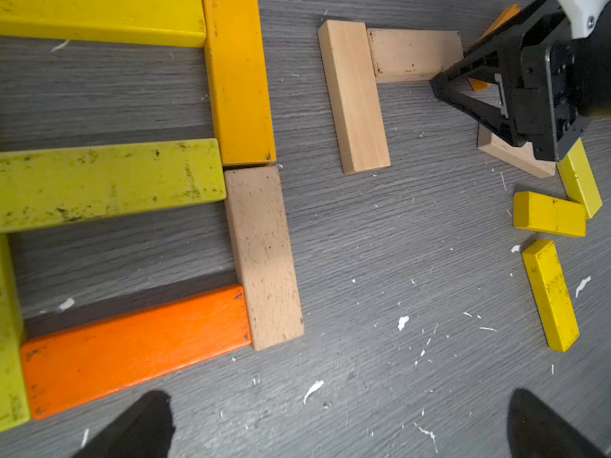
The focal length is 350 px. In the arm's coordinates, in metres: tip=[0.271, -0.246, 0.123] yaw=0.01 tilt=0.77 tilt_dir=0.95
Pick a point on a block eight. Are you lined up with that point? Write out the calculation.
Block eight: at (103, 182)
Going straight down, the gripper lands at: (238, 344)
Offset right in the picture ≈ -0.062 m
Offset up in the picture ≈ 0.072 m
Picture right, in the arm's axes = (cos(yaw), sin(yaw)) = (cos(0.01), sin(0.01)) = (1.000, 0.010)
Picture up, in the arm's axes = (-sin(yaw), cos(yaw)) = (-0.010, 1.000)
Move = offset right × picture right + offset up × picture up = -0.062 × (1.000, 0.010) + 0.072 × (-0.010, 1.000) = (-0.063, 0.071) m
Goal = tip + move = (0.271, -0.246) + (-0.063, 0.071) = (0.208, -0.175) m
Distance to move = √((-0.063)² + 0.071²) = 0.095 m
Lined up (within 0.02 m)? 0.095 ≥ 0.02, so no
